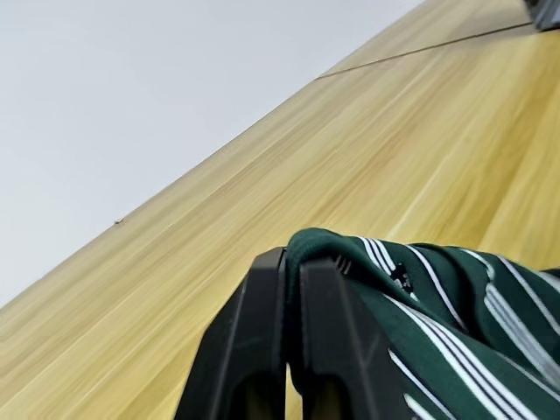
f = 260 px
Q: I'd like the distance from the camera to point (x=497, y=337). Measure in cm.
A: roughly 14.9 cm
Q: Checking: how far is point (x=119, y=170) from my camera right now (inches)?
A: roughly 27.2 in
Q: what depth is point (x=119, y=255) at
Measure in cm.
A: roughly 58.1 cm
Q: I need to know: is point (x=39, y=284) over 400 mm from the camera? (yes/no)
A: yes
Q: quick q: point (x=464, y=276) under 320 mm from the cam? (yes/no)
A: yes
